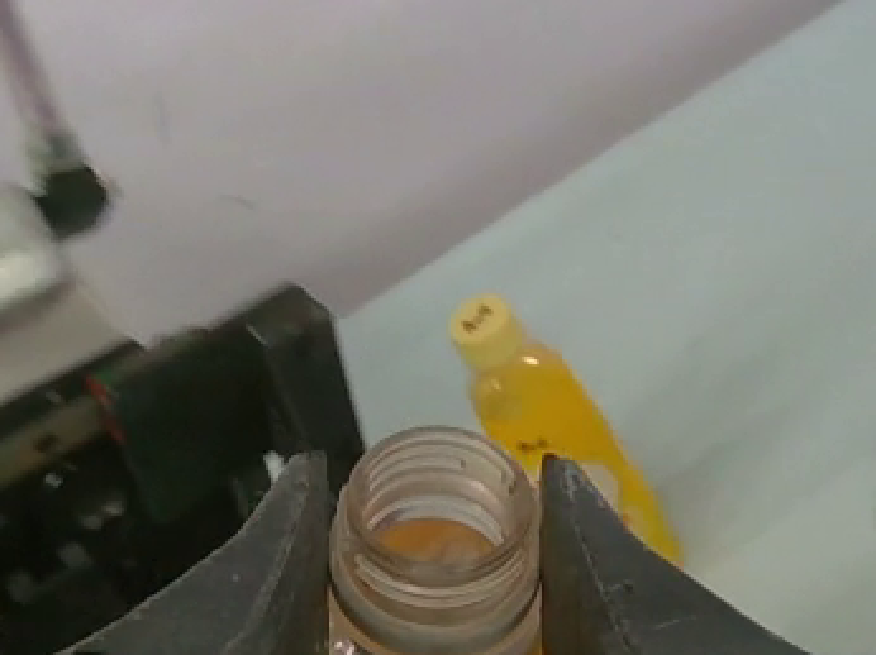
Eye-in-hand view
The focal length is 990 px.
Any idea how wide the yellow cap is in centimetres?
around 2.8 cm
